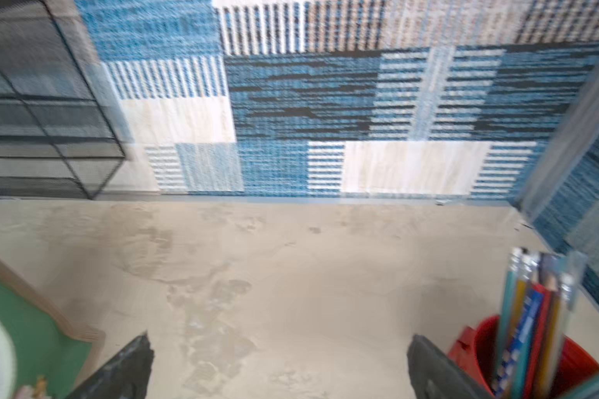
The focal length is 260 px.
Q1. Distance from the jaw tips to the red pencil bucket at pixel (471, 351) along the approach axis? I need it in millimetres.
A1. 80

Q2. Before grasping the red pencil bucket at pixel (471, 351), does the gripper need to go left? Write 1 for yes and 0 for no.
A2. 0

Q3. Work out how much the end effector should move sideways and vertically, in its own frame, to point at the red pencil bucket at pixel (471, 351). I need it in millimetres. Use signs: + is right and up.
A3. [156, -108]

